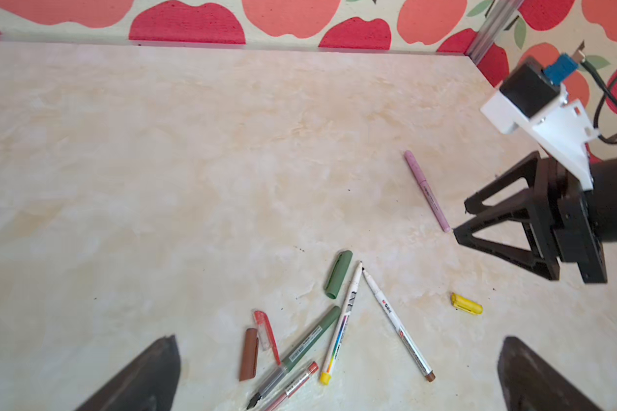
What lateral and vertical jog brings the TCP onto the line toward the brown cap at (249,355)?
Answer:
left: 8.1 centimeters, then down: 20.4 centimeters
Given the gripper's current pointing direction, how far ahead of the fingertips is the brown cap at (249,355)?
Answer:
14.3 centimeters
